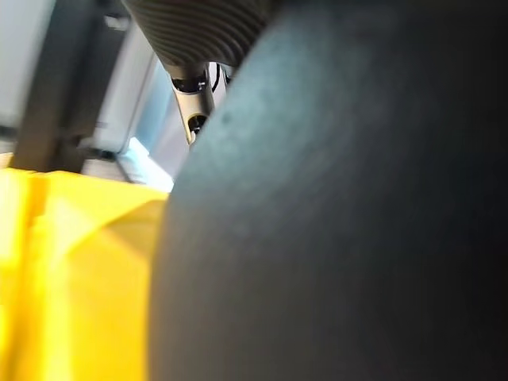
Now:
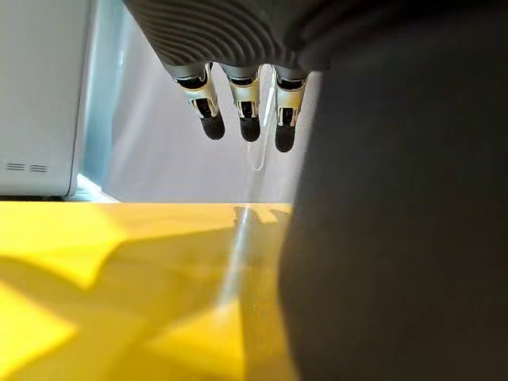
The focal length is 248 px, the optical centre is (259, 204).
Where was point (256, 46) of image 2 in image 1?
on the gripper
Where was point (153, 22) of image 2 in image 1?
on the gripper
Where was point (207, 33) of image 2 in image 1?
on the gripper
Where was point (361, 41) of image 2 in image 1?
on the gripper
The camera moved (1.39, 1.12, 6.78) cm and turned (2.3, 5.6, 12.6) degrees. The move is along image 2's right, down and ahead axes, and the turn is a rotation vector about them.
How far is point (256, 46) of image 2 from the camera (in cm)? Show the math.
In image 1: it moves with the camera, so can't triangulate
Estimated depth: about 6.6 cm
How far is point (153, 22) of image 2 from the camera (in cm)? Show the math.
In image 1: it moves with the camera, so can't triangulate
Estimated depth: about 6.5 cm
